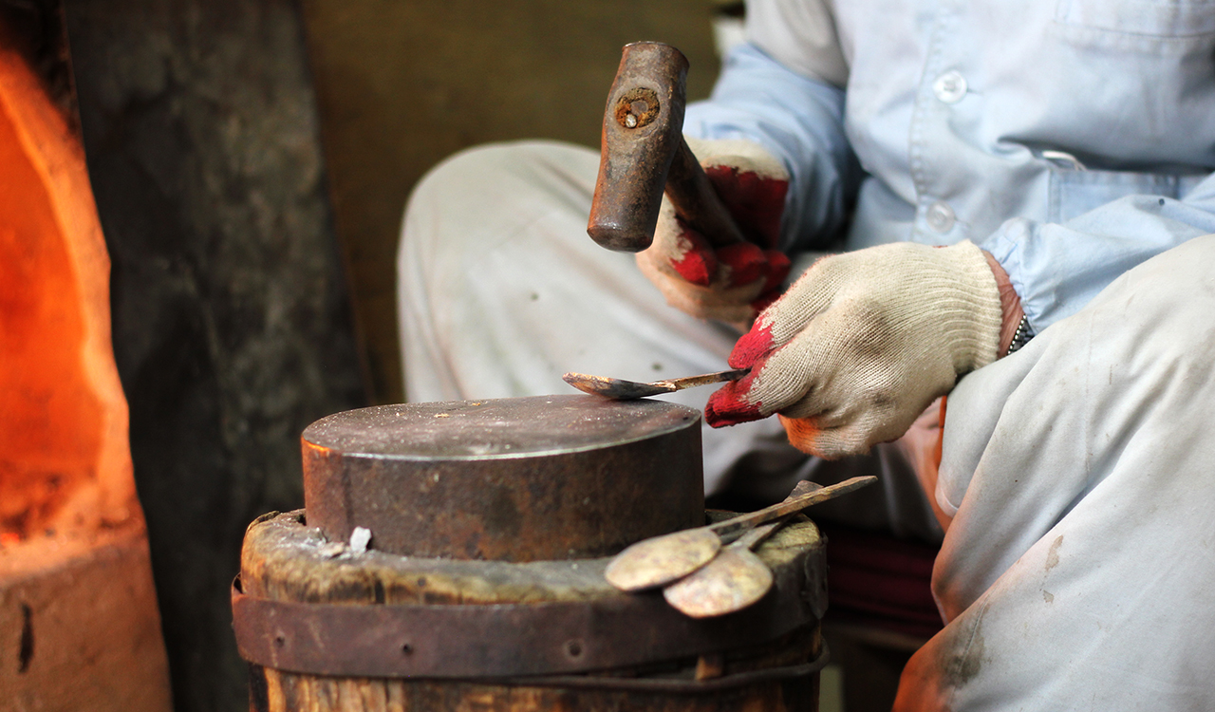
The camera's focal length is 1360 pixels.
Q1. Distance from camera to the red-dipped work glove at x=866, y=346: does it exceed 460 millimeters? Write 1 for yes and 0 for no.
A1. 1

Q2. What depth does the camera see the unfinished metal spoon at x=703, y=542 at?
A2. I'd say 679 millimeters.

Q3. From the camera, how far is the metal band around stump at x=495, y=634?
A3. It's about 655 millimeters away.

